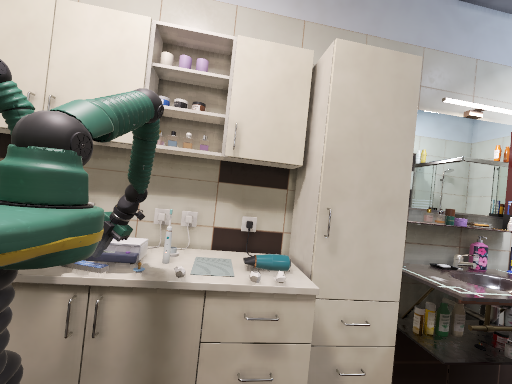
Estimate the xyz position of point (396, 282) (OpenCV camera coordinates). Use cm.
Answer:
(65.1, 41.9, 114.1)

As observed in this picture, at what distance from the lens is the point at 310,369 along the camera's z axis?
107.7 cm

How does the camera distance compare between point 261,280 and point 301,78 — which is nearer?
point 261,280

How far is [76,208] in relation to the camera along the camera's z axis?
407 mm

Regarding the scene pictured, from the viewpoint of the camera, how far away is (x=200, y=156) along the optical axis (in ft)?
4.27

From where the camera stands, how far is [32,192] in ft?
1.20

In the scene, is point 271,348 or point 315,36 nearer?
point 271,348

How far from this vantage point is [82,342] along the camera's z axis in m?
0.82

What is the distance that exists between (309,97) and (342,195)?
0.54m

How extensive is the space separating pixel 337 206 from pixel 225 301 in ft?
2.01

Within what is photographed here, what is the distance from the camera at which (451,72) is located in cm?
160.0

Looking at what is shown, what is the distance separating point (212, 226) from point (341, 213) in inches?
26.93

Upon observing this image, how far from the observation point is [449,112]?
62.93 inches

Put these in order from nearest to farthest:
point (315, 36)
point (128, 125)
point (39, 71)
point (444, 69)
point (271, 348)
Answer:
point (128, 125), point (271, 348), point (39, 71), point (315, 36), point (444, 69)

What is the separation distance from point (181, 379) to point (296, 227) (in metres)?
0.83

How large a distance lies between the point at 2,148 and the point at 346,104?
65.33 inches

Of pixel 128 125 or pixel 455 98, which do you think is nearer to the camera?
pixel 128 125

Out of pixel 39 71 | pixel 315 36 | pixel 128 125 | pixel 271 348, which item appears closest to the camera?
pixel 128 125

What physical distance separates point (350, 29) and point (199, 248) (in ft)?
5.16

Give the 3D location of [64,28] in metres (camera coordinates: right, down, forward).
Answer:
(-0.844, -0.721, 1.086)

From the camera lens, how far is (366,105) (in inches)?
43.93

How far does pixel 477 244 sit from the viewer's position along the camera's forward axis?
1540mm

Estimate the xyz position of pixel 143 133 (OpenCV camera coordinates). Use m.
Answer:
(-0.328, -0.171, 0.719)
